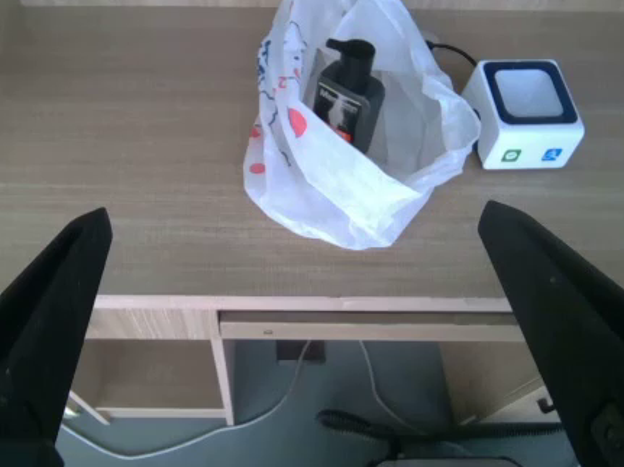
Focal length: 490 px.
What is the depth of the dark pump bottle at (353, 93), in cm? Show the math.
Physical size ~ 6.2 cm
Edge pixels: (317, 85), (382, 101)
Size in pixels = sqrt((382 - 317)**2 + (101 - 85)**2) = 67 px
Depth = focal length * physical size / size in pixels = 490 * 6.2 / 67 = 45.3 cm
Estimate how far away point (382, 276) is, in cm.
43.9
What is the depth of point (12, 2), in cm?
64.3
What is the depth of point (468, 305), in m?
0.44
